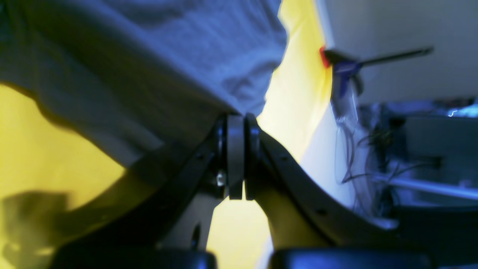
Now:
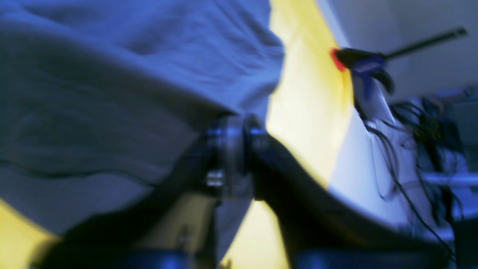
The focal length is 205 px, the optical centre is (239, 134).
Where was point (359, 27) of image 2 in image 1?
[346, 32]
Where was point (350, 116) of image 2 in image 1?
[325, 107]
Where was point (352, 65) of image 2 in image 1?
[334, 65]
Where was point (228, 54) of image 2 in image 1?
[244, 30]
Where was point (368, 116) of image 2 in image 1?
[339, 111]
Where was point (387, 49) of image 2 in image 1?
[364, 55]
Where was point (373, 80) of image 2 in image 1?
[349, 81]
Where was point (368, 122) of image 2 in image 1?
[338, 117]
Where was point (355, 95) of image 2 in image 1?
[333, 91]
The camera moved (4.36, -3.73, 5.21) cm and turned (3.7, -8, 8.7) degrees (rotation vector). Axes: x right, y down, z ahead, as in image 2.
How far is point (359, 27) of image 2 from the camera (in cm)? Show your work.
In image 1: (346, 32)
Lens distortion: small
Without the rotation = (346, 32) rotated by (-3.7, 8, -8.7) degrees = (364, 23)
Shift in x = 364 - 359 = 5 px, too small to triangulate
Depth by eye: about 52.4 cm
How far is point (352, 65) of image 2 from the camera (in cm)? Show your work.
In image 1: (334, 65)
Lens distortion: small
Without the rotation = (334, 65) rotated by (-3.7, 8, -8.7) degrees = (357, 58)
Shift in y = 58 - 65 = -7 px, too small to triangulate
Depth by eye: about 49.4 cm
